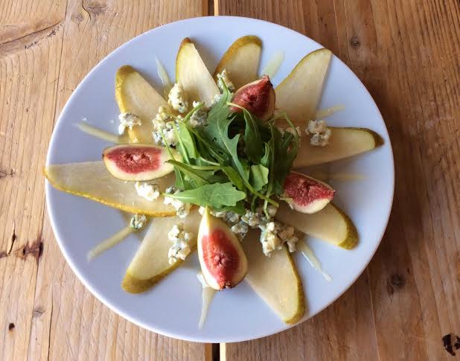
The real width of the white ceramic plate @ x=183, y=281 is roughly 26 cm.
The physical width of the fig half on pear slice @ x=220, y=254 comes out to 3 cm.
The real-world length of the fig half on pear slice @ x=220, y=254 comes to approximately 6 cm.
